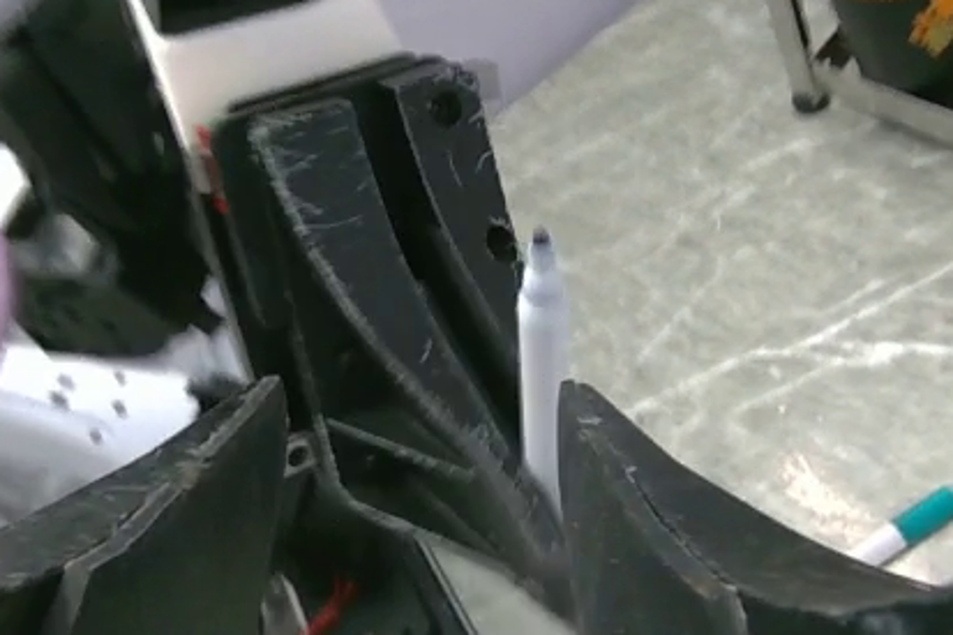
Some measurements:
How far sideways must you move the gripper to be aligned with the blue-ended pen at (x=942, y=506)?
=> right: 8.9 in
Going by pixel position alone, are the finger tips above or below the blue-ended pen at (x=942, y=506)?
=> above
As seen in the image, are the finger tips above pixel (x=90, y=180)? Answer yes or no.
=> no
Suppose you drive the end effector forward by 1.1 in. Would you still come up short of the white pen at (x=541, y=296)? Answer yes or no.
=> no
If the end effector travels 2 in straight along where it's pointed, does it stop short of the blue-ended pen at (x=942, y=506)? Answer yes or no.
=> yes
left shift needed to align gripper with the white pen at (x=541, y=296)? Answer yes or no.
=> no
